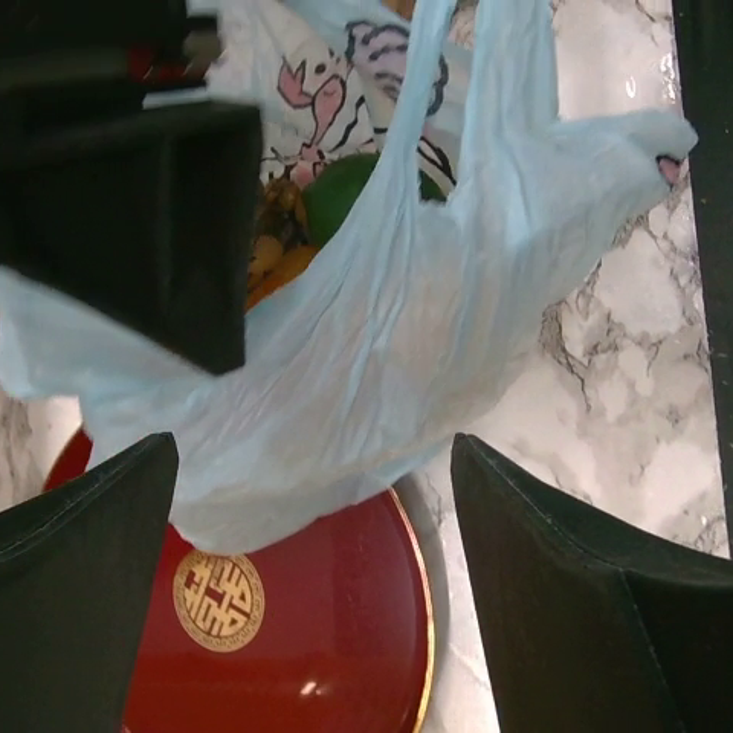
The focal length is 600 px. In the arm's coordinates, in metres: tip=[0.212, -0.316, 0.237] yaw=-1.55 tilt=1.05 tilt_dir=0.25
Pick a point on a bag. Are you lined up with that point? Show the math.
Bag: at (391, 342)
Going straight down, the gripper lands at: (387, 449)
Offset right in the picture ≈ 0.006 m
Offset up in the picture ≈ 0.035 m
Picture right, in the arm's axes = (cos(yaw), sin(yaw)) = (cos(-1.55), sin(-1.55)) = (0.021, -1.000)
Picture up, in the arm's axes = (-sin(yaw), cos(yaw)) = (1.000, 0.021)
Move = offset right × picture right + offset up × picture up = 0.006 × (0.021, -1.000) + 0.035 × (1.000, 0.021) = (0.035, -0.005) m
New position = tip + move = (0.212, -0.316) + (0.035, -0.005) = (0.247, -0.321) m
Distance to move = √(0.035² + (-0.005)²) = 0.035 m
Lined up (within 0.02 m)? 0.035 ≥ 0.02, so no
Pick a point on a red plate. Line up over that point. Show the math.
Red plate: at (304, 634)
Going straight down, the gripper lands at: (387, 449)
Offset right in the picture ≈ -0.107 m
Offset up in the picture ≈ -0.114 m
Picture right, in the arm's axes = (cos(yaw), sin(yaw)) = (cos(-1.55), sin(-1.55)) = (0.021, -1.000)
Picture up, in the arm's axes = (-sin(yaw), cos(yaw)) = (1.000, 0.021)
Move = offset right × picture right + offset up × picture up = -0.107 × (0.021, -1.000) + (-0.114) × (1.000, 0.021) = (-0.116, 0.105) m
New position = tip + move = (0.212, -0.316) + (-0.116, 0.105) = (0.096, -0.211) m
Distance to move = √((-0.116)² + 0.105²) = 0.156 m
Lined up to begin with (within 0.02 m)? 0.156 ≥ 0.02, so no
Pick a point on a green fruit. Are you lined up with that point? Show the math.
Green fruit: at (335, 191)
Going straight down, the gripper lands at: (387, 449)
Offset right in the picture ≈ -0.060 m
Offset up in the picture ≈ 0.144 m
Picture right, in the arm's axes = (cos(yaw), sin(yaw)) = (cos(-1.55), sin(-1.55)) = (0.021, -1.000)
Picture up, in the arm's axes = (-sin(yaw), cos(yaw)) = (1.000, 0.021)
Move = offset right × picture right + offset up × picture up = -0.060 × (0.021, -1.000) + 0.144 × (1.000, 0.021) = (0.143, 0.063) m
New position = tip + move = (0.212, -0.316) + (0.143, 0.063) = (0.355, -0.253) m
Distance to move = √(0.143² + 0.063²) = 0.156 m
Lined up (within 0.02 m)? 0.156 ≥ 0.02, so no
